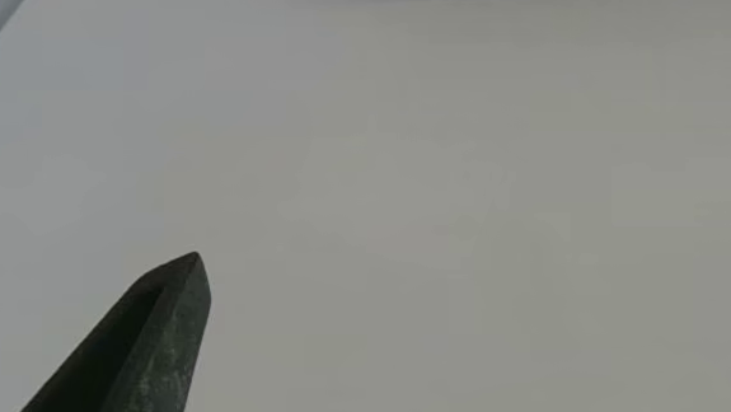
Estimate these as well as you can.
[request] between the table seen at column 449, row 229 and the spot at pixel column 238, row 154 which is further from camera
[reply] The spot at pixel column 238, row 154, it's more distant.
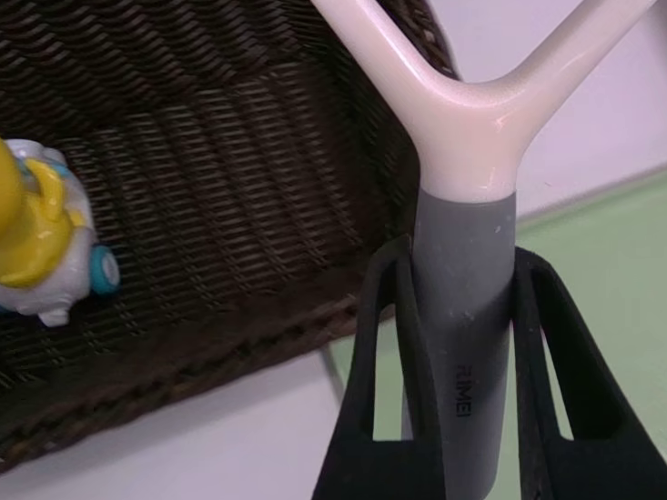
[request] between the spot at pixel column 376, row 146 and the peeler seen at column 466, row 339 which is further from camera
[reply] The spot at pixel column 376, row 146, it's more distant.
